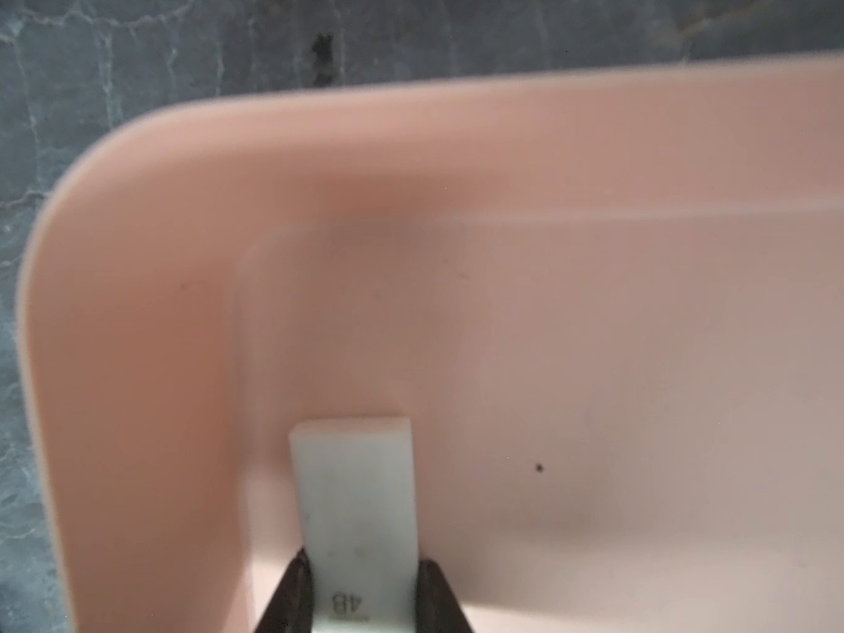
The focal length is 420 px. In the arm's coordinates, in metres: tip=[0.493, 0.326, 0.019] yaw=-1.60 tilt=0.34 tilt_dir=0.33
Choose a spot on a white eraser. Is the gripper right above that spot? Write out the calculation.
White eraser: at (355, 516)
Spot straight below the gripper: (373, 579)
Gap right in the picture ≈ -0.003 m
Gap up in the picture ≈ 0.019 m
Picture right, in the arm's axes = (cos(yaw), sin(yaw)) = (cos(-1.60), sin(-1.60)) = (-0.029, -1.000)
Picture up, in the arm's axes = (-sin(yaw), cos(yaw)) = (1.000, -0.029)
Move = gap right · picture right + gap up · picture up = -0.003 · (-0.029, -1.000) + 0.019 · (1.000, -0.029) = (0.019, 0.002) m
New position = tip + move = (0.493, 0.326) + (0.019, 0.002) = (0.512, 0.328) m
Length of the move = √(0.019² + 0.002²) = 0.019 m
Lined up (within 0.02 m)? 0.019 < 0.02, so yes
